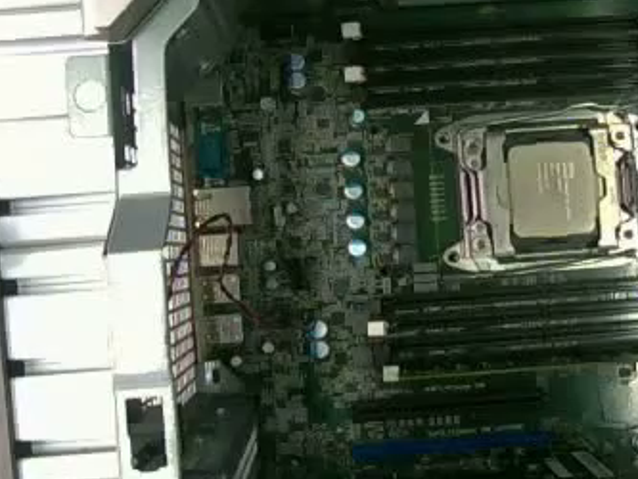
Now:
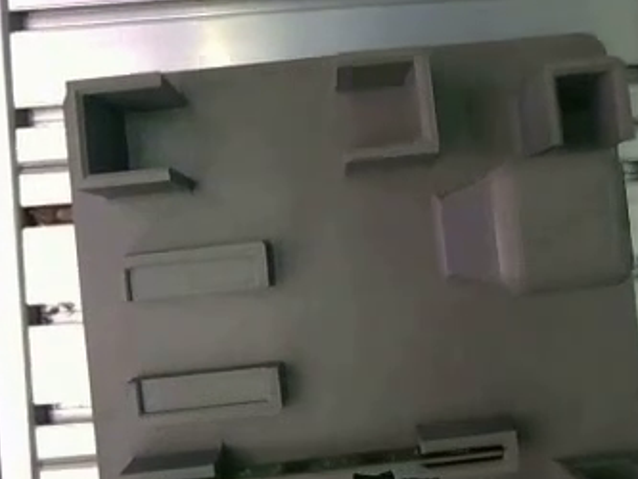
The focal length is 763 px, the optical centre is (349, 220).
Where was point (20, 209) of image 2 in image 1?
out of view
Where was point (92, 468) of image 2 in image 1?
out of view
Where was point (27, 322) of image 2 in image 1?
out of view
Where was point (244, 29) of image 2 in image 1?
out of view
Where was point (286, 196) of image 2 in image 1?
out of view
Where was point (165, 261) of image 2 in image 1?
out of view
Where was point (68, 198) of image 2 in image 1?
out of view
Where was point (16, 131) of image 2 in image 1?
out of view
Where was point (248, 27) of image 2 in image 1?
out of view
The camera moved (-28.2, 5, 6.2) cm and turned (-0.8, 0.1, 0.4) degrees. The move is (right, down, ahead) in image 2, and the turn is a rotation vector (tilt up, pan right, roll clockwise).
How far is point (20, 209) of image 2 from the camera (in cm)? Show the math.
In image 1: out of view, so can't triangulate
Depth ≈ 30.5 cm
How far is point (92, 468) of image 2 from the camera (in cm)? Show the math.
In image 1: out of view, so can't triangulate
Depth ≈ 30.1 cm
